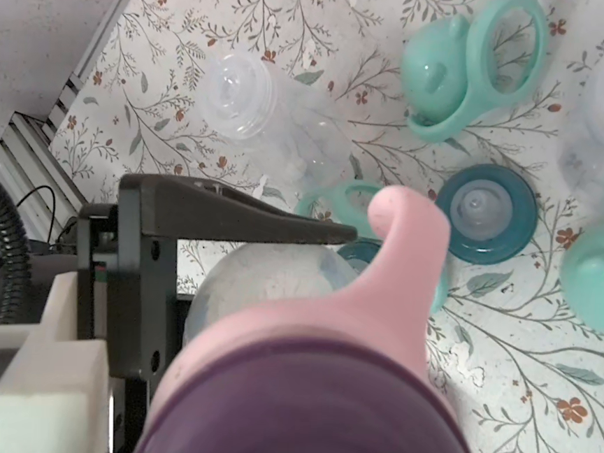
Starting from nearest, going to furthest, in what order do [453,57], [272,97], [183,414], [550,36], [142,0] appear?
[183,414] → [272,97] → [453,57] → [550,36] → [142,0]

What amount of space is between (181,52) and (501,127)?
1.125 feet

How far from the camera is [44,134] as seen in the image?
639mm

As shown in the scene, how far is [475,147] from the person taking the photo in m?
0.365

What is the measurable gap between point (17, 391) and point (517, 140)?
0.348m

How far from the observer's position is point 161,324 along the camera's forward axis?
0.179 meters

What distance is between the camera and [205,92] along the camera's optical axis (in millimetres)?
303

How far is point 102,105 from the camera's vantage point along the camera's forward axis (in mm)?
562

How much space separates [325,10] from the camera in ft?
1.446

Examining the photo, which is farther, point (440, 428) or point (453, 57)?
point (453, 57)

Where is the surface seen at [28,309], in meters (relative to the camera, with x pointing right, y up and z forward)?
(-0.107, -0.030, 0.176)

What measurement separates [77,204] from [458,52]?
452 mm

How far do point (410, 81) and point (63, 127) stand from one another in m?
0.457

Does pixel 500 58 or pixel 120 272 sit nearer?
pixel 120 272

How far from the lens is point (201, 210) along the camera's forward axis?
173mm

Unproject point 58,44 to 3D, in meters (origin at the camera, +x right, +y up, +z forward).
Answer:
(-0.344, 0.239, 0.635)

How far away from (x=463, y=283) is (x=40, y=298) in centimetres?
28.3

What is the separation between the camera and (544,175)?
1.124 ft

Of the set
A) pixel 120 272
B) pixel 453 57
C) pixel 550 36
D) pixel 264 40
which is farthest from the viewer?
pixel 264 40

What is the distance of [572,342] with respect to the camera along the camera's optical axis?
321mm

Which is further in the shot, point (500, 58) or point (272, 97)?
point (500, 58)

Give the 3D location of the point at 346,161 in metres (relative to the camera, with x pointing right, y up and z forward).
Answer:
(0.036, 0.052, 0.404)

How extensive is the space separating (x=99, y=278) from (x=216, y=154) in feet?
1.037
